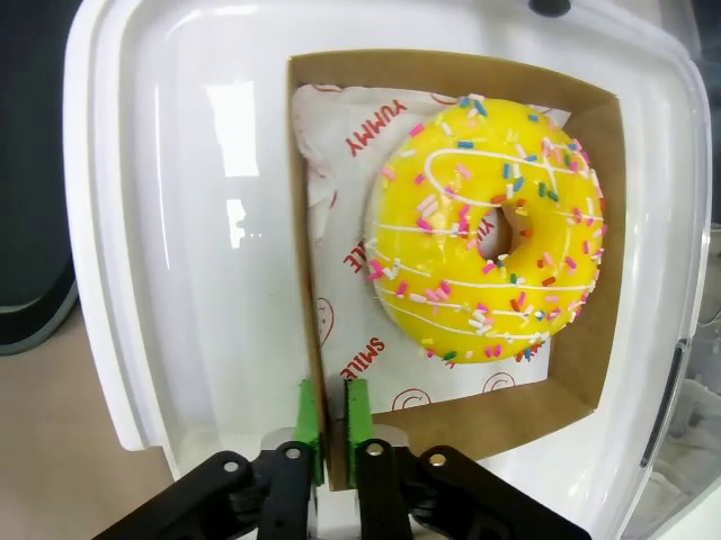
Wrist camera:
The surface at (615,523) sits 237 mm from the camera.
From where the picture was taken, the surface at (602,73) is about 161 mm away.
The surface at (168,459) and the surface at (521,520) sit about 126 mm from each other.
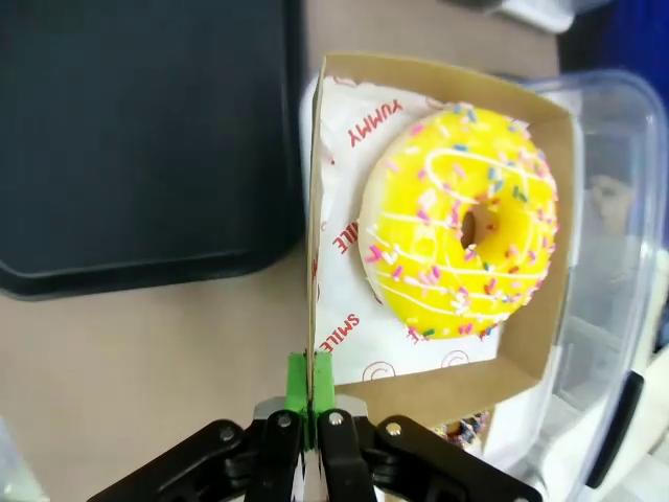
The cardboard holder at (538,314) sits 166 mm from the camera.
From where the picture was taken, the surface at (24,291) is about 209 mm away.
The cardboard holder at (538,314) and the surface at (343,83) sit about 139 mm from each other.
